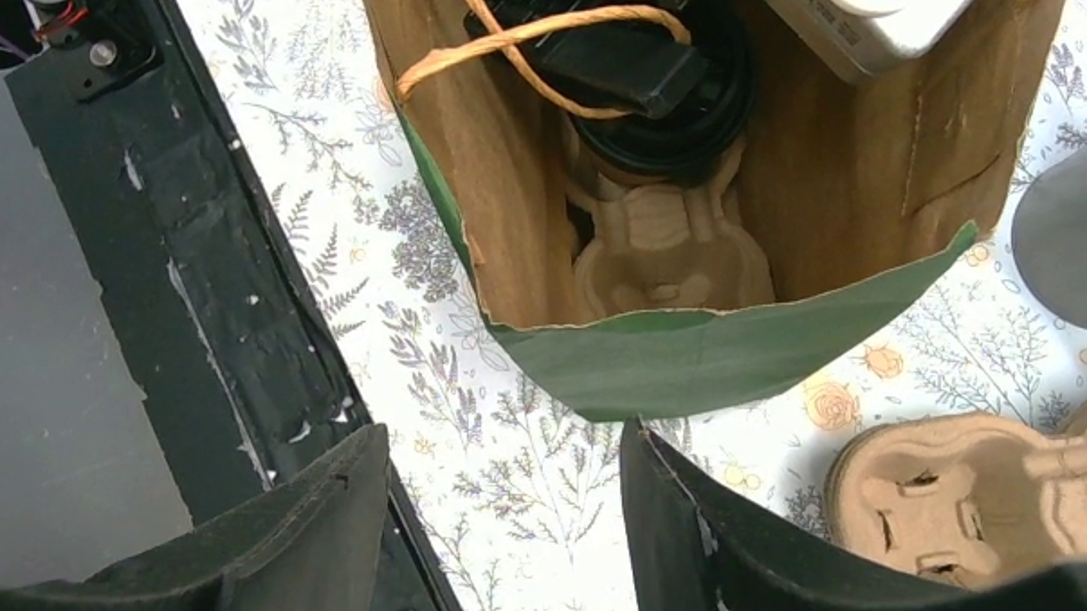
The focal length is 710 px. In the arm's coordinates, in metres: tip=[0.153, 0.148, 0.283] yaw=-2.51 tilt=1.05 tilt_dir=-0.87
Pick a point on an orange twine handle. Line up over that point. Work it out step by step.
Orange twine handle: pixel (487, 18)
Spot straight below the gripper: (570, 462)
Offset right in the image ≈ -0.011 m
Offset up in the image ≈ 0.128 m
Image right, in the arm's axes = (cos(yaw), sin(yaw)) = (cos(-2.51), sin(-2.51)) = (-0.807, -0.590)
Image up, in the arm's axes = (-sin(yaw), cos(yaw)) = (0.590, -0.807)
Move = offset right × image right + offset up × image up = -0.011 × (-0.807, -0.590) + 0.128 × (0.590, -0.807) = (0.084, -0.097) m
Goal = tip + move = (0.153, 0.148) + (0.084, -0.097) = (0.237, 0.051) m
Distance to move = √(0.084² + (-0.097)²) = 0.128 m
Already lined up (within 0.02 m)? 0.128 ≥ 0.02, so no
